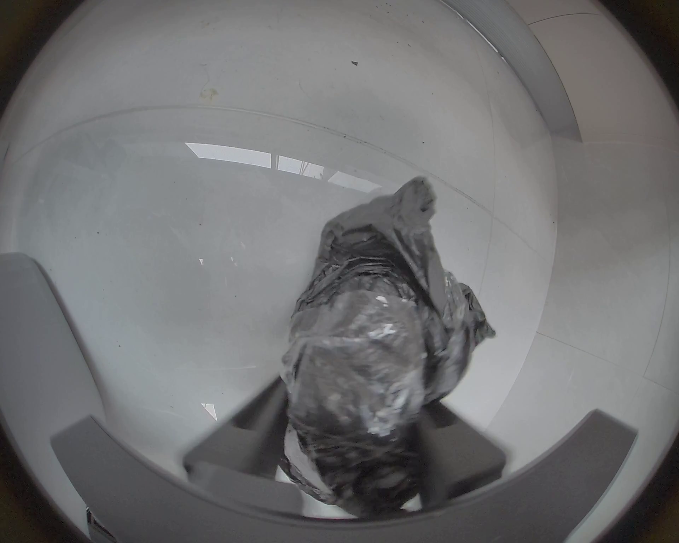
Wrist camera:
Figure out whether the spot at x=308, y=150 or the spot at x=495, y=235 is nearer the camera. The spot at x=308, y=150.
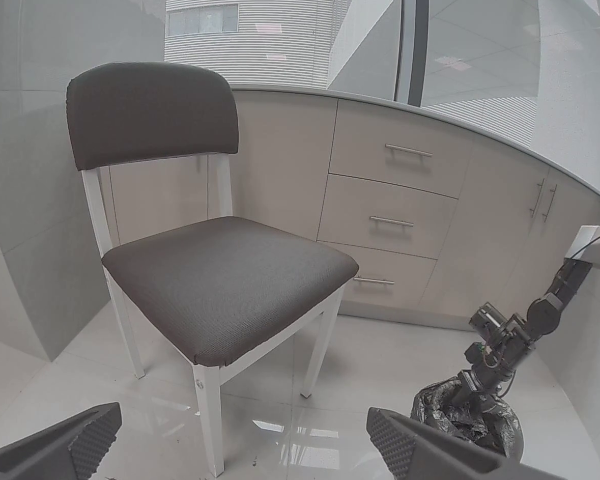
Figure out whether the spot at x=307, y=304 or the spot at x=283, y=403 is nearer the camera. The spot at x=307, y=304.
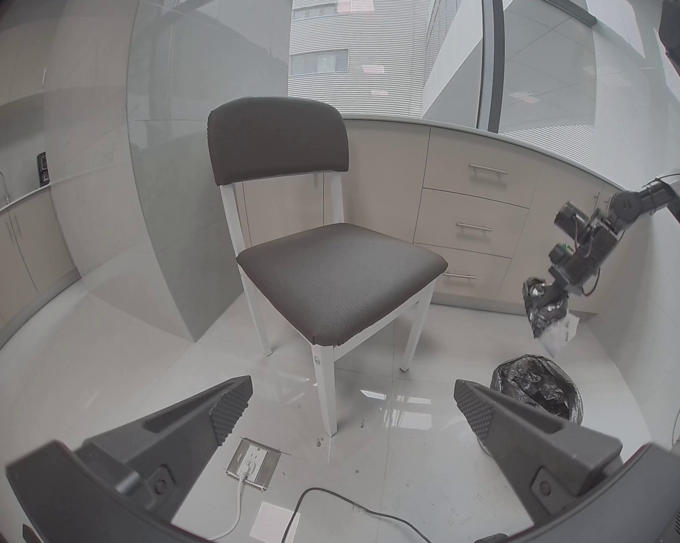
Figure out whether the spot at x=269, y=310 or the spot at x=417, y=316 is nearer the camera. The spot at x=417, y=316.
